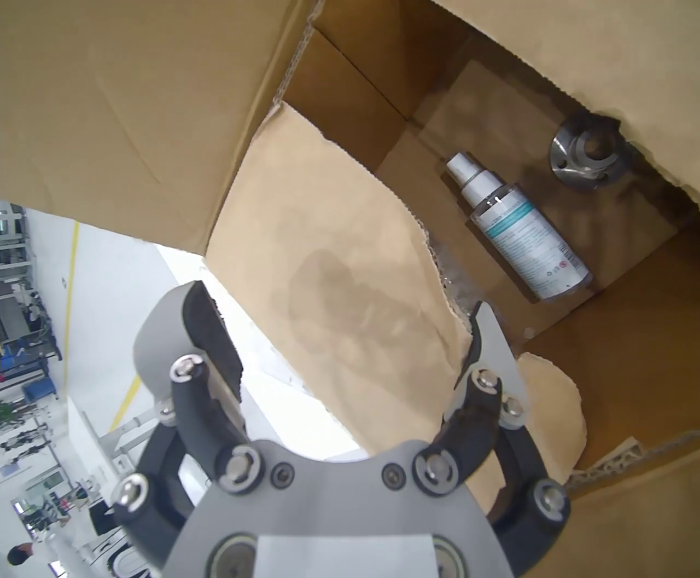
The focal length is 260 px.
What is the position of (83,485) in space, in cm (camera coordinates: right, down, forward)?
(-314.6, 237.5, 284.6)

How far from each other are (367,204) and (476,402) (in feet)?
0.279

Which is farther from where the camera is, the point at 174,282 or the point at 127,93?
the point at 174,282

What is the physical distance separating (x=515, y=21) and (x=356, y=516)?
7.18 inches

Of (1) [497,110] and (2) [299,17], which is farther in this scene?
(1) [497,110]

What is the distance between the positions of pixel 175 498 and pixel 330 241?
0.109 metres

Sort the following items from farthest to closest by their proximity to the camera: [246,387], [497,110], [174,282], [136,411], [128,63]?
[136,411] > [174,282] > [246,387] > [497,110] > [128,63]

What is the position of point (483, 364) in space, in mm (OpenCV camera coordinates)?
(48, 24, 86)

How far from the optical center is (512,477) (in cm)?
7.0

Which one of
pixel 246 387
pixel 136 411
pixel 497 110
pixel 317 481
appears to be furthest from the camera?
pixel 136 411

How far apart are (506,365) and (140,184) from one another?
19.3 centimetres

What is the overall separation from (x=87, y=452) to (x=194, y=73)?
85.99 inches

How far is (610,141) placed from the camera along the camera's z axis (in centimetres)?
17.2

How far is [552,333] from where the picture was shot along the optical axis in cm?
21.1

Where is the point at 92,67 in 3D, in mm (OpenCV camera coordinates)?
(-104, -93, 96)

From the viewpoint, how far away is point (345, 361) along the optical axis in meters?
0.145

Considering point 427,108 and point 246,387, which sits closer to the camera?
point 427,108

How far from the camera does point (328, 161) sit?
0.119 meters

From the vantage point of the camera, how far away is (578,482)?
0.342ft

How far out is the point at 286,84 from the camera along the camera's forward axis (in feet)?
0.437

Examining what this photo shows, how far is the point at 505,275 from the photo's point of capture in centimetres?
23.3

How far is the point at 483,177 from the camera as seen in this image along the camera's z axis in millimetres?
198

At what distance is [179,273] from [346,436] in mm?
416
